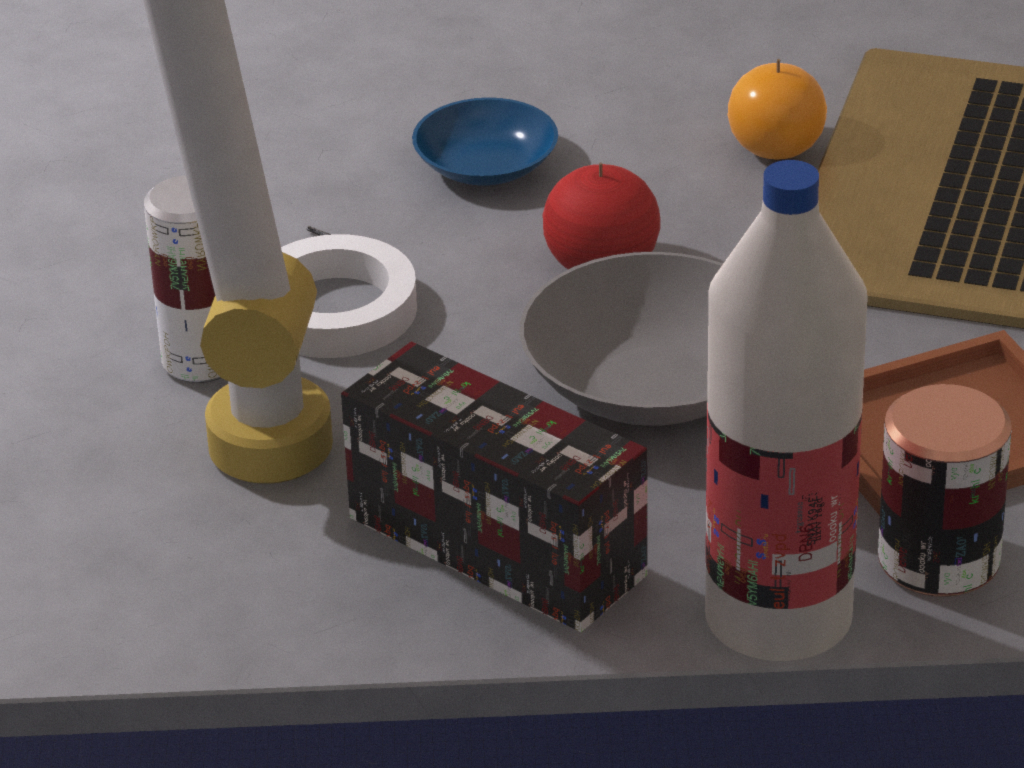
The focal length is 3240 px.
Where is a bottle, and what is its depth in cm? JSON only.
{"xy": [784, 429], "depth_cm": 180.3}
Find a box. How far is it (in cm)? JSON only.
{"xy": [497, 484], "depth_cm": 191.0}
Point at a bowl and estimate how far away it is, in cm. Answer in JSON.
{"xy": [485, 140], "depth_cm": 236.4}
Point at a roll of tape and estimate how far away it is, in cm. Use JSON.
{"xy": [369, 318], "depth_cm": 215.4}
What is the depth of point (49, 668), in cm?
191.7
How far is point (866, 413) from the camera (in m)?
2.090
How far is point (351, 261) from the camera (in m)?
2.225
